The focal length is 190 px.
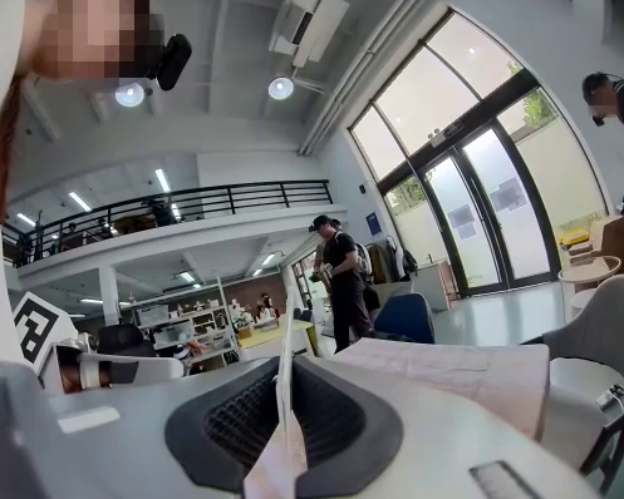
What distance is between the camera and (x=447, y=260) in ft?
10.286

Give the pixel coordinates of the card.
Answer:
(281, 449)

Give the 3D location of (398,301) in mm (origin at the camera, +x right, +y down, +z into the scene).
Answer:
(577, 335, 1180)

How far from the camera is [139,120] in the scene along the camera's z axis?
126.97 inches

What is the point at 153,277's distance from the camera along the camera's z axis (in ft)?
15.140

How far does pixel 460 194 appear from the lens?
2.786 metres

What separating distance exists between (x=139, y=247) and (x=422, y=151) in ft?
17.817

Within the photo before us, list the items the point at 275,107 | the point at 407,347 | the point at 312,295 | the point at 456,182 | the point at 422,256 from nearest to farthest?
the point at 407,347
the point at 456,182
the point at 422,256
the point at 275,107
the point at 312,295

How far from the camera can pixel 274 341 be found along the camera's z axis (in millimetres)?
903

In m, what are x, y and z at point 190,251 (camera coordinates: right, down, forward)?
(-2.491, 0.006, 3.437)

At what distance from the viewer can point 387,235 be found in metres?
3.888

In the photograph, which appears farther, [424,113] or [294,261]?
[294,261]

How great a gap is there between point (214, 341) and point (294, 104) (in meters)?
6.158

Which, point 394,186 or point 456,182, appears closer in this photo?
point 456,182

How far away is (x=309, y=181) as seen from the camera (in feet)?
16.149

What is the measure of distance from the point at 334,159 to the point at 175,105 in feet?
14.510

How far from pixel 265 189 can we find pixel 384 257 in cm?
304.8

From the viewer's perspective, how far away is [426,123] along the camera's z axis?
294.9cm
